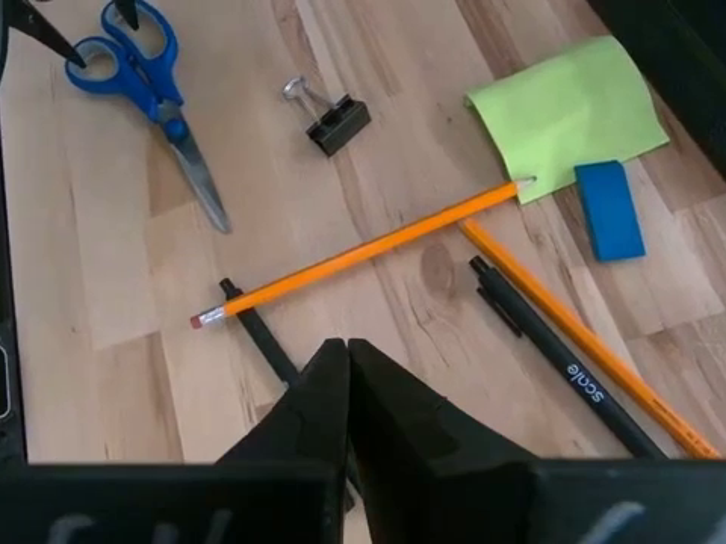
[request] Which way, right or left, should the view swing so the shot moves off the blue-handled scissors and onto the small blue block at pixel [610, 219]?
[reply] right
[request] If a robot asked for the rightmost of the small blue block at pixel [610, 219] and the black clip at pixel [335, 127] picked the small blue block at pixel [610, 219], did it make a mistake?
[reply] no
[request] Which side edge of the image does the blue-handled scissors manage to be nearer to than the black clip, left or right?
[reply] left
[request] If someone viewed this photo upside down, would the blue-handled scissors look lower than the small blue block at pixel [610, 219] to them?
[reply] yes
